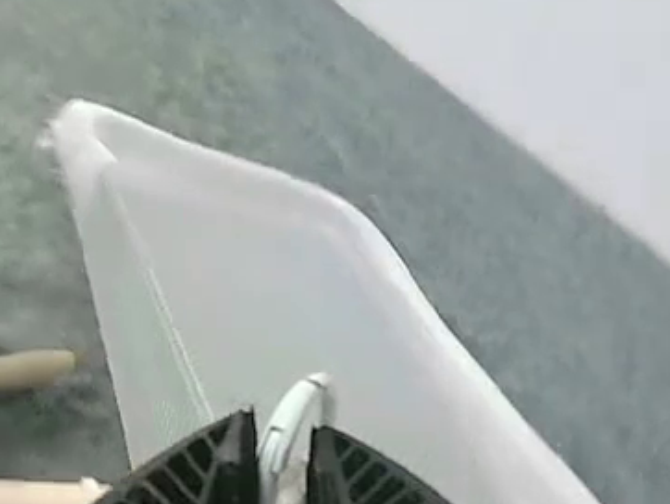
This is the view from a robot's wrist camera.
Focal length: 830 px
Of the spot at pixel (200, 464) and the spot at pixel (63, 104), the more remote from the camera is the spot at pixel (63, 104).
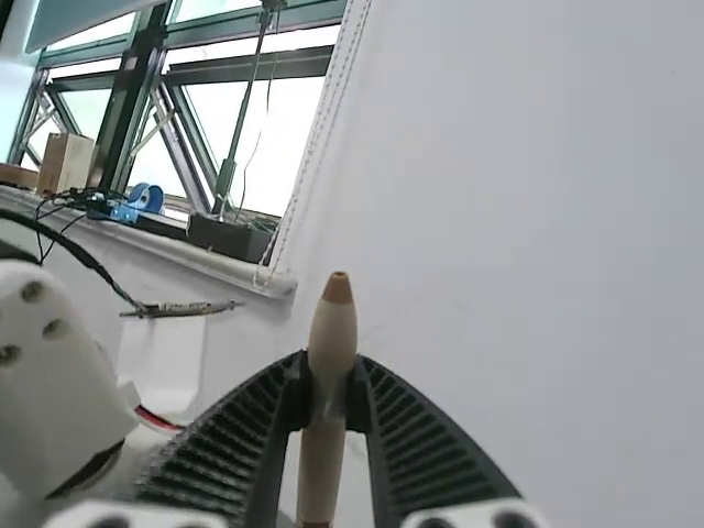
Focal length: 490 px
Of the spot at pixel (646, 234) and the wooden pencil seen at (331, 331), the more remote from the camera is the spot at pixel (646, 234).
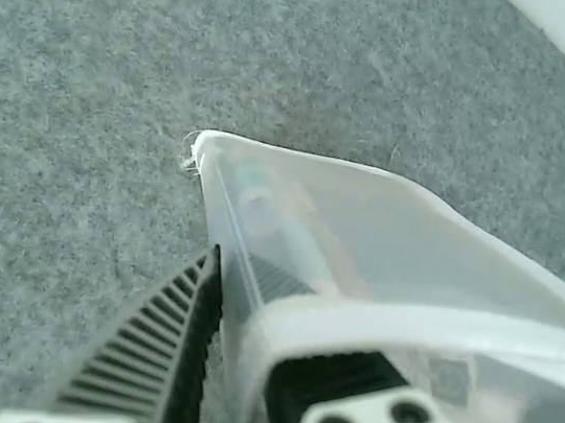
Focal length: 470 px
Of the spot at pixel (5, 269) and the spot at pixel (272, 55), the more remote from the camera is the spot at pixel (272, 55).
